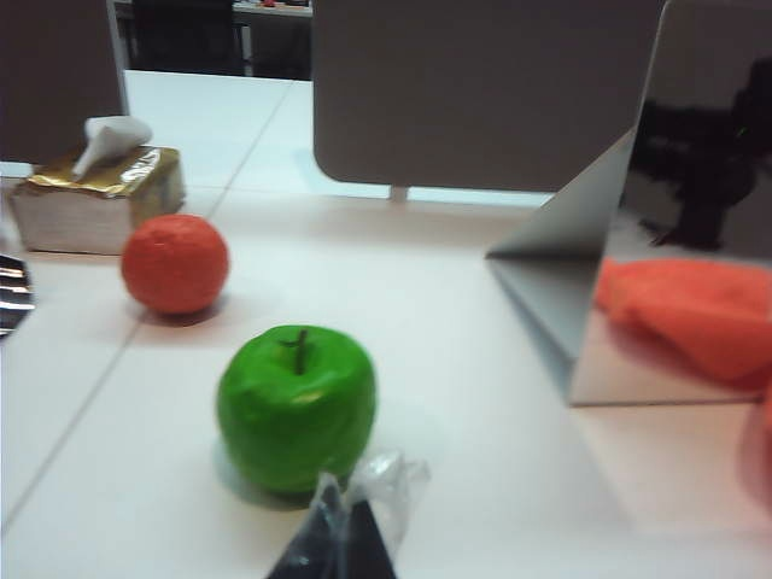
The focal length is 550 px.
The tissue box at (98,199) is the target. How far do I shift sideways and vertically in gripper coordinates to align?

left by 9.5 inches, then down by 3.0 inches

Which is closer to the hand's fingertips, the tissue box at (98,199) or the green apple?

green apple

